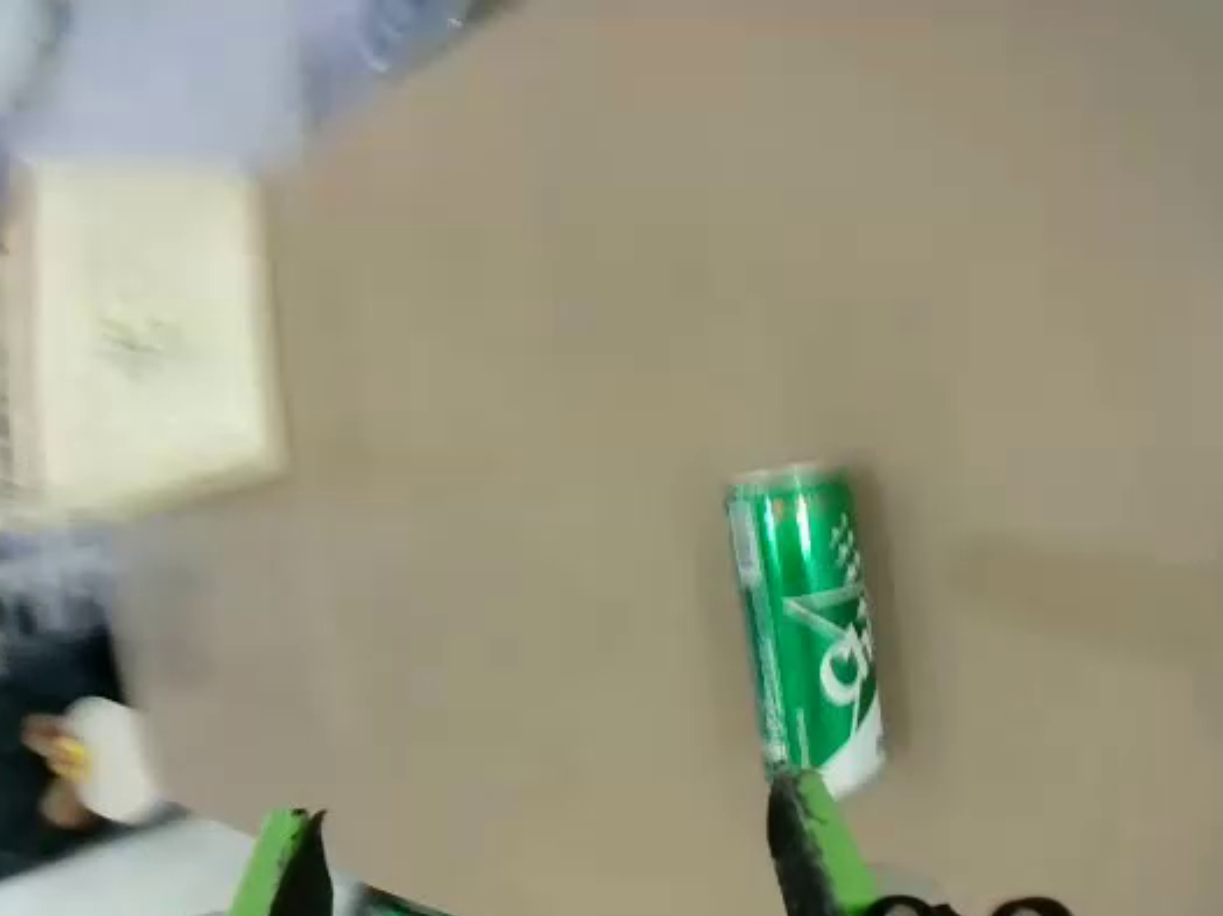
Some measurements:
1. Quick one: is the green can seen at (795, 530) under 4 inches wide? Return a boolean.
true
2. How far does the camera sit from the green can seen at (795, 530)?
31.1 centimeters
